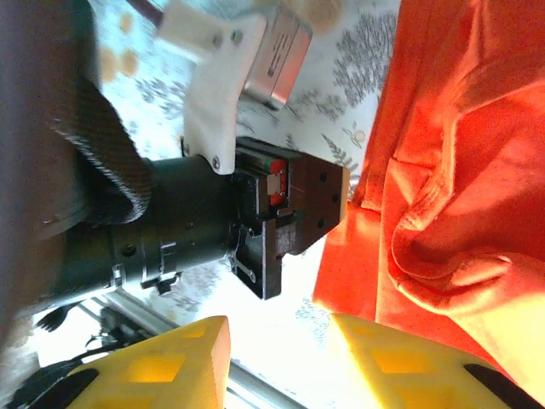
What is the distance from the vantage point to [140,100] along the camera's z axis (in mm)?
345

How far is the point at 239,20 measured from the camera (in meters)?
0.141

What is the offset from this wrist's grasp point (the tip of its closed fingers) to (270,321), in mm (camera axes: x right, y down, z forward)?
(-5, 73, 214)

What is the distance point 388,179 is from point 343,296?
94mm

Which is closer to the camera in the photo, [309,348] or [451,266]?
[451,266]

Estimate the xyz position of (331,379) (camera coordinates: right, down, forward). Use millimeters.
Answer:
(48, 149, 282)

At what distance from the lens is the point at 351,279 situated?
24.3cm

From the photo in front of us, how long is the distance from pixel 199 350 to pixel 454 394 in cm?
4.9

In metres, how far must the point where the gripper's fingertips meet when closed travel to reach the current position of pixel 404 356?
0.035

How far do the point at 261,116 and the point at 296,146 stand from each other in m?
0.040

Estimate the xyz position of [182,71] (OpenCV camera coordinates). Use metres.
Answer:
(-0.086, -0.124, 0.307)

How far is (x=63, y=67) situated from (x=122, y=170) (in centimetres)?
3.6

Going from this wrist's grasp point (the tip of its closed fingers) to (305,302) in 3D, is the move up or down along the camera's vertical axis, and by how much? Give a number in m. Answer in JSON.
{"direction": "down", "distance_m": 0.048}

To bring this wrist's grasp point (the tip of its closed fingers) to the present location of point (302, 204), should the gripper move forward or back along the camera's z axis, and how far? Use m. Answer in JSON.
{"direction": "forward", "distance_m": 0.060}

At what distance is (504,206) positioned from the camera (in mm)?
171

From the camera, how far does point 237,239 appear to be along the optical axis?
0.536 ft

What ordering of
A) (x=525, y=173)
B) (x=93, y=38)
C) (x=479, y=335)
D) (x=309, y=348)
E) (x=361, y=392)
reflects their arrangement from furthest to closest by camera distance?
(x=309, y=348), (x=479, y=335), (x=525, y=173), (x=93, y=38), (x=361, y=392)

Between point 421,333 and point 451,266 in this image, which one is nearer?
point 451,266

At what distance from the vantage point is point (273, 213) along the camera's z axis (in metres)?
0.147

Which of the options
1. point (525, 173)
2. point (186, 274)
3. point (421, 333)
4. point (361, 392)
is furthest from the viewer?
point (186, 274)

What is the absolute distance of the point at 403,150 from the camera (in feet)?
0.646

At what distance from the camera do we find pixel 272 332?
0.308 metres

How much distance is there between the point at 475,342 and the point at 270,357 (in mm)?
180

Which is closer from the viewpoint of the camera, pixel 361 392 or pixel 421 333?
pixel 361 392

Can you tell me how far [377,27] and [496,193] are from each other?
0.126 m

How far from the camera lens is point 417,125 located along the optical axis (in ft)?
0.617

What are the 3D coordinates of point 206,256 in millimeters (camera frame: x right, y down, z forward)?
(-32, 25, 158)
